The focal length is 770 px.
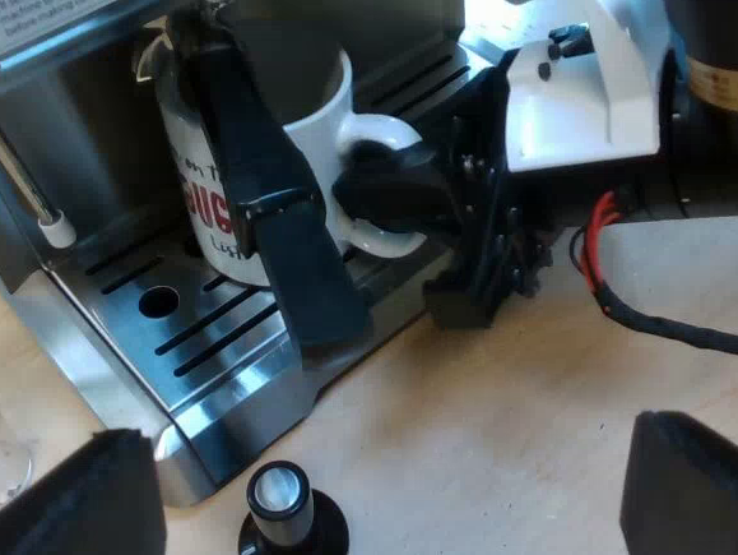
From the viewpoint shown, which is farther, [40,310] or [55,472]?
[40,310]

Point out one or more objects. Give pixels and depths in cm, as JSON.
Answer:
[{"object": "machine", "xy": [18, 171], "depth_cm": 32.5}]

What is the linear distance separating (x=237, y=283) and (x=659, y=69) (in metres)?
0.21

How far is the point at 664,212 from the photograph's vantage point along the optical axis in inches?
10.41

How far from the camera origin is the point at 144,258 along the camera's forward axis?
15.25 inches

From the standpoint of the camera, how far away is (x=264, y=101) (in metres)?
0.24

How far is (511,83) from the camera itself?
27.1 centimetres

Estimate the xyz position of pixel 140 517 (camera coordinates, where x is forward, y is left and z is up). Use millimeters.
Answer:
(108, 32, -34)

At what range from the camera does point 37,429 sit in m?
0.39

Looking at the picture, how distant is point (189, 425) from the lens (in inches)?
13.12

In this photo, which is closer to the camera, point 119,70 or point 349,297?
point 349,297

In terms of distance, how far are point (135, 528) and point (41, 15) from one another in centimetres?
14.5

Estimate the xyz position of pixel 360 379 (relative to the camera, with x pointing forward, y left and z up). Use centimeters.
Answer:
(40.6, 0.5, -5.4)

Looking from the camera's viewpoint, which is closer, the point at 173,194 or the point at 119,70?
the point at 119,70

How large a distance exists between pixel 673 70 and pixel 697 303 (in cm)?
22.4

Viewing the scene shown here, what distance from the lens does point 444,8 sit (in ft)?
1.57

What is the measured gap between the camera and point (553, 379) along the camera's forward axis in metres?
0.40

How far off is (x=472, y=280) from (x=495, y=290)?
0.043 feet
